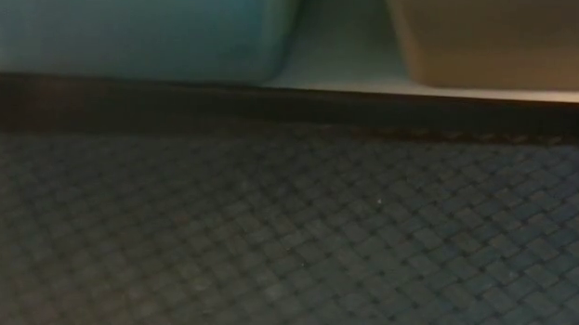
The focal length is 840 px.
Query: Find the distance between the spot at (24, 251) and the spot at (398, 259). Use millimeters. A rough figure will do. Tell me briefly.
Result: Just about 153 mm.
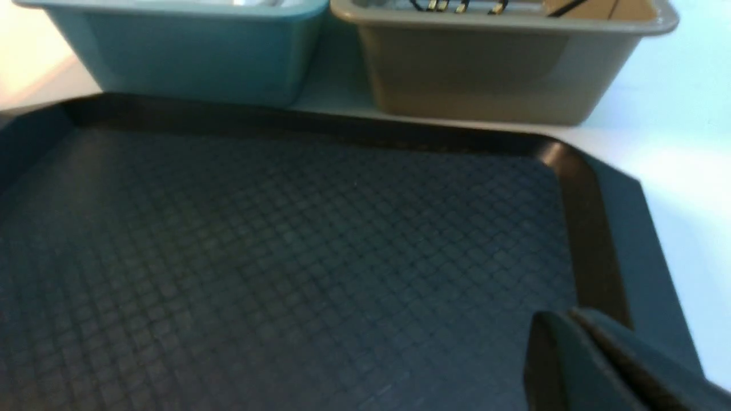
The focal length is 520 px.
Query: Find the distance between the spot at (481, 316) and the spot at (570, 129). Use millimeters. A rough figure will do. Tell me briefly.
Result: Just about 205 mm.
